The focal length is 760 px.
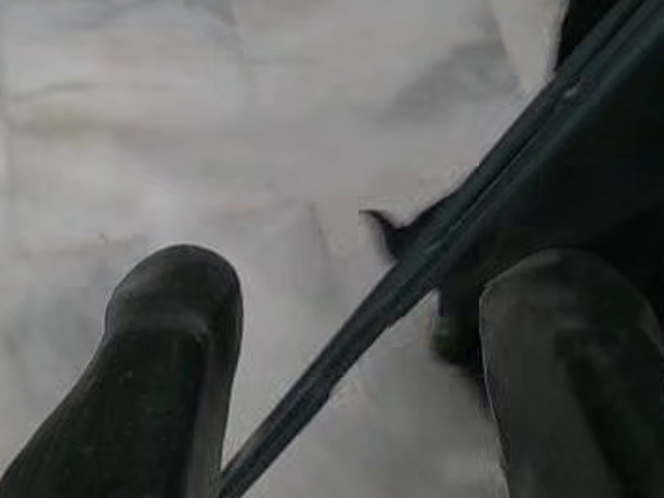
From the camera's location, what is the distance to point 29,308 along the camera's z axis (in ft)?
2.48

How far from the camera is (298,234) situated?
0.81 m

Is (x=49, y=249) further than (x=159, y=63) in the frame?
No

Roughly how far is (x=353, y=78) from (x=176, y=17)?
0.23 metres

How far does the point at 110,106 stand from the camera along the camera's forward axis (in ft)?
2.81

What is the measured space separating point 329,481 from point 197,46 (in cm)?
51.8

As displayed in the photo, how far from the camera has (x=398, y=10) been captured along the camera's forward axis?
3.113 feet

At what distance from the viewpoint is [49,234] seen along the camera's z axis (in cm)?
78.9

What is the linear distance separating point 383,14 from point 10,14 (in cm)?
44.7

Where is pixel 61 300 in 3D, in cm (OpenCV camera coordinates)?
(-27.1, 5.3, 76.0)

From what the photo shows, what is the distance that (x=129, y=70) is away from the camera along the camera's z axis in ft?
2.88

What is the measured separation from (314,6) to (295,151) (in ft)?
0.68

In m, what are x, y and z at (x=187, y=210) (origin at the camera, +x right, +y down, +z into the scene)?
(-0.152, -0.040, 0.812)

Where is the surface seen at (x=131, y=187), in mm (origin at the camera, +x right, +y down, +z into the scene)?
(-214, -65, 817)

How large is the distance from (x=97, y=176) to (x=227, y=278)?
2.382 ft

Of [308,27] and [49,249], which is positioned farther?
[308,27]

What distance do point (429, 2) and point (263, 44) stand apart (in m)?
0.22

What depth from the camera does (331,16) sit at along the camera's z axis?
0.93 meters

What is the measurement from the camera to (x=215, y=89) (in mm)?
877

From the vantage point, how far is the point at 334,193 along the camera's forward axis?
32.94 inches
